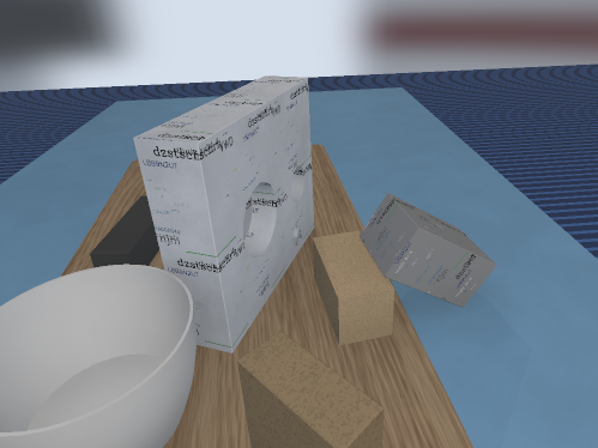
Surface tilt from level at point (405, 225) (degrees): 56
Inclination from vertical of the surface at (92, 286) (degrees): 5
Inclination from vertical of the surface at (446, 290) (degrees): 0
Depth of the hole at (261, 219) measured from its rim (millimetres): 20
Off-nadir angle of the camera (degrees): 60
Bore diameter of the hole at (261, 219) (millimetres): 53
